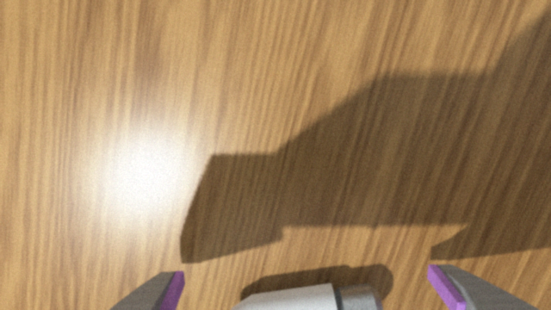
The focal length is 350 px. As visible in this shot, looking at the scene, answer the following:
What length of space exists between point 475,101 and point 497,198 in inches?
1.30

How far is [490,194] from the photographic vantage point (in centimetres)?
11.2

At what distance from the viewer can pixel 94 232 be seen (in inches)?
4.54

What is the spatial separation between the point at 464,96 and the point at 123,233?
0.376 feet

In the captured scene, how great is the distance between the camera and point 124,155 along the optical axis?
0.356 feet

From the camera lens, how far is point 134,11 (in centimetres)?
9.7

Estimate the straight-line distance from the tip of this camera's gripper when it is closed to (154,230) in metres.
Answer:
0.051

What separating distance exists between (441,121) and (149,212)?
0.095m

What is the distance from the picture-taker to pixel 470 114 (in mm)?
105

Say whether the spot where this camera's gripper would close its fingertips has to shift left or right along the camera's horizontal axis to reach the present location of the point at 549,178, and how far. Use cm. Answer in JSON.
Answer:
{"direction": "right", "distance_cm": 7.6}

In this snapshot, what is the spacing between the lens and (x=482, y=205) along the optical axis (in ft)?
0.370

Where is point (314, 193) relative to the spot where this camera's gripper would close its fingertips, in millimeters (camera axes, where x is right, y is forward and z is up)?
(3, 1, 25)

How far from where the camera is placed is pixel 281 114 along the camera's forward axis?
0.344 ft

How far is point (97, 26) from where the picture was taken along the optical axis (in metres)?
0.098

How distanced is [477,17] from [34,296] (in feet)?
0.546

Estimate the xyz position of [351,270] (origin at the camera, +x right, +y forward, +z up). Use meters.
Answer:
(0.026, 0.119, -0.039)

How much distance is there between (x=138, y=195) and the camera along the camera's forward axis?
11.2 centimetres

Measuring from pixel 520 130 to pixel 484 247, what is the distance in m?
0.040

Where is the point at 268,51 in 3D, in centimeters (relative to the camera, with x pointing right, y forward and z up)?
(-0.2, 10.0, 3.0)

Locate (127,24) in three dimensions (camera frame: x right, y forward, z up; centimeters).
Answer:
(-4.1, 9.8, 3.6)

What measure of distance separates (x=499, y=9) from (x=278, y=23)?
61mm
